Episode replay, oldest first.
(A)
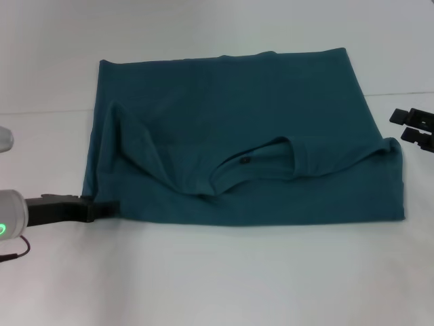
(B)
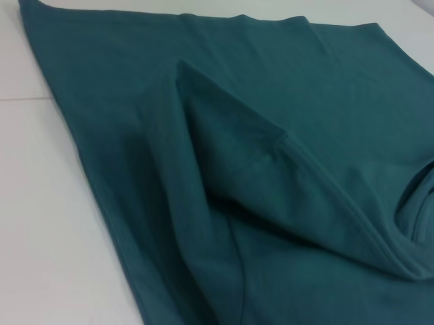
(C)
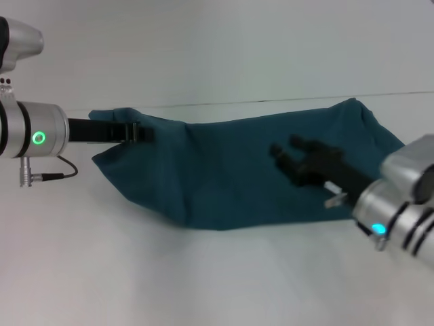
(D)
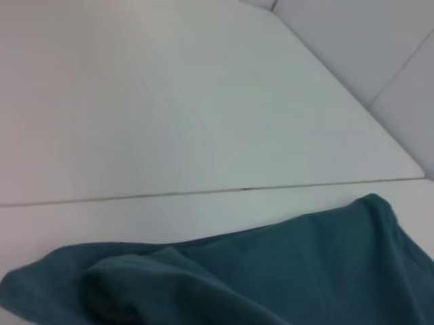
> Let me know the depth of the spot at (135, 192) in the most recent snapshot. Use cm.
Approximately 40.1 centimeters
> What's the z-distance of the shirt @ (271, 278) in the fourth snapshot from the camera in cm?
Approximately 40.2 centimeters
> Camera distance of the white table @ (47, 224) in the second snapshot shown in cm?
Approximately 24.5 centimeters
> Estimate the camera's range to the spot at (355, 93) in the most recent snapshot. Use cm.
Approximately 90.8 centimeters
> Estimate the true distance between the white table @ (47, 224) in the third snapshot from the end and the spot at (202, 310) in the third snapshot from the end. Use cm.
Approximately 10.3 centimeters
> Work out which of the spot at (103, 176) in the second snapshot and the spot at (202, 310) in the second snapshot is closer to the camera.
The spot at (202, 310) in the second snapshot
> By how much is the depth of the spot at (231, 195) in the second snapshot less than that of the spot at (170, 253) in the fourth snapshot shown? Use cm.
9.4 centimeters
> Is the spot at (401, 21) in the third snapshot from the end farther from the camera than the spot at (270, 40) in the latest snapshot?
No
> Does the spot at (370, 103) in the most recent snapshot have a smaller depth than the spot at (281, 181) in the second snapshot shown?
No
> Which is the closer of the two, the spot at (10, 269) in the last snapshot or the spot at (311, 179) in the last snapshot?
The spot at (10, 269) in the last snapshot
